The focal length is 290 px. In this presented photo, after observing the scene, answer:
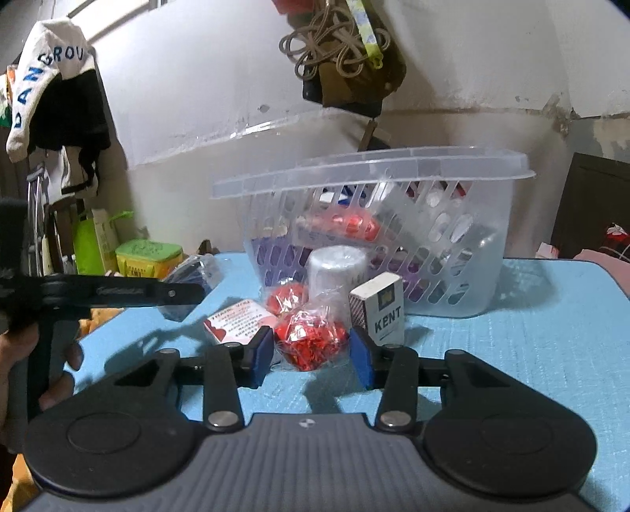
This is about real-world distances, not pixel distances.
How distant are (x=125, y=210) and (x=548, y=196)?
1711 millimetres

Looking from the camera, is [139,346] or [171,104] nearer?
[139,346]

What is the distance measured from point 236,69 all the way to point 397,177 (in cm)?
94.4

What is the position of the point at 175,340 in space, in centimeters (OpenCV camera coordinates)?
(-13.2, 7.5, 25.4)

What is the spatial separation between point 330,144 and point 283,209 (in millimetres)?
739

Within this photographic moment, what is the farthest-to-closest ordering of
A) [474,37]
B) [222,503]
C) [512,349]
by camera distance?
[474,37]
[512,349]
[222,503]

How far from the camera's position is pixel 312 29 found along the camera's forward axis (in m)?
0.585

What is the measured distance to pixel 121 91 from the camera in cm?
85.8

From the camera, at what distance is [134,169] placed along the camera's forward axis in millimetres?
982

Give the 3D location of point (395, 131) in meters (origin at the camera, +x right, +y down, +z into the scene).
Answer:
(0.271, -0.422, 0.849)

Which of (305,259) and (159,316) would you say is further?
(159,316)

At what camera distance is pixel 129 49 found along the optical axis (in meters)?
0.786

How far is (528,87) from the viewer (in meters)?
0.694

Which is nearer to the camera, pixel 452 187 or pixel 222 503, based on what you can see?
pixel 222 503

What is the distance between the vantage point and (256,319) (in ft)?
0.723

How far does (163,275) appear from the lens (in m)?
0.965

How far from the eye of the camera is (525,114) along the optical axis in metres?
0.737

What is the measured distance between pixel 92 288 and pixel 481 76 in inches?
44.35

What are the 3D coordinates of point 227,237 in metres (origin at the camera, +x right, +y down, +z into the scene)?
(-0.312, -0.095, 1.052)

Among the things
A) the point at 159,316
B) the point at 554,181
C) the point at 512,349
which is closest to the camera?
the point at 512,349

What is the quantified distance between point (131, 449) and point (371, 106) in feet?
2.854

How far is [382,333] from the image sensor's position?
0.584 feet

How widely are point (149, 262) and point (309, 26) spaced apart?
3.006 ft
